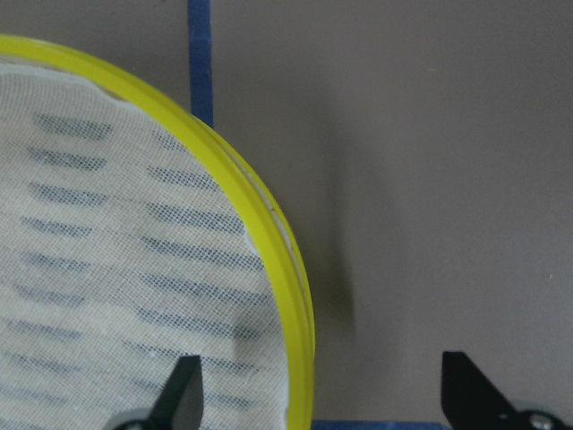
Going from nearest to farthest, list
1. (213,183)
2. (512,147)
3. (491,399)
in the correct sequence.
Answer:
(491,399), (213,183), (512,147)

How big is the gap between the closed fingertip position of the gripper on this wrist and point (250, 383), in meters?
0.027

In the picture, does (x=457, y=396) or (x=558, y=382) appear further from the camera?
(x=558, y=382)

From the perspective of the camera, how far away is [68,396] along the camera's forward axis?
165 mm

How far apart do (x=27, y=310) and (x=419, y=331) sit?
0.163m

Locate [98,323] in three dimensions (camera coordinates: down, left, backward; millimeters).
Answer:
(43, 75, -164)

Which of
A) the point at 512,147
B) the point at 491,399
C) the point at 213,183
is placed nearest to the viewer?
the point at 491,399

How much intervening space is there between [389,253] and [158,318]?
0.099 meters

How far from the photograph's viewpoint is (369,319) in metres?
0.182

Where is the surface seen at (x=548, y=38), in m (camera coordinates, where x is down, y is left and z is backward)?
(-0.073, -0.108, -0.172)

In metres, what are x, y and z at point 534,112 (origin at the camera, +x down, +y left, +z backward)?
(-0.043, -0.103, -0.174)

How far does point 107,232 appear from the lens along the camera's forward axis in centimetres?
16.1

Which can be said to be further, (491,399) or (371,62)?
(371,62)

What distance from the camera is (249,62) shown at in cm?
18.0

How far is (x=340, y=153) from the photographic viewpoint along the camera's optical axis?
0.180m

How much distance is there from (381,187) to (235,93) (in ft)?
0.247

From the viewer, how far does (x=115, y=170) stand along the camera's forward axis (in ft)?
0.519

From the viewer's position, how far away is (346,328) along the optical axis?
0.183 meters

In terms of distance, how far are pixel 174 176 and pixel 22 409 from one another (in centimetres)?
11.4

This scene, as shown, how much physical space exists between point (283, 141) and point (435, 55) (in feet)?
0.242

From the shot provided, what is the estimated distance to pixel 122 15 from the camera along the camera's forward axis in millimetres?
184

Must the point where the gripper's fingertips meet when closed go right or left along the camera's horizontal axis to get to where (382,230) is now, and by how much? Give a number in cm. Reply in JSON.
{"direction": "right", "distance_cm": 2.9}

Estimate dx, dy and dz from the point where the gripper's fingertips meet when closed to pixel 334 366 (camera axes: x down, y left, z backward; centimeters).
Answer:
(0.9, -0.9, -2.4)

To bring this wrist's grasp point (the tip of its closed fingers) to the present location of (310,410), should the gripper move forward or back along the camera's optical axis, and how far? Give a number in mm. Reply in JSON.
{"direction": "back", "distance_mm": 27}

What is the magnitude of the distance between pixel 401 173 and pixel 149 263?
11.0 centimetres

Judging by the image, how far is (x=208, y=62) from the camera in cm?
18.1
